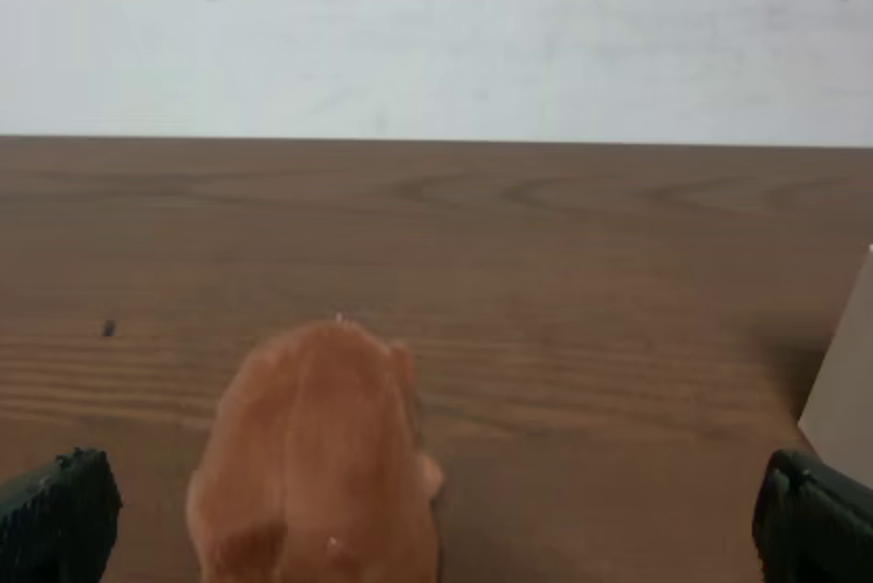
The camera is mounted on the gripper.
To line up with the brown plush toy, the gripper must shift left.
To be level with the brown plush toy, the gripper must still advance 9.0 centimeters.
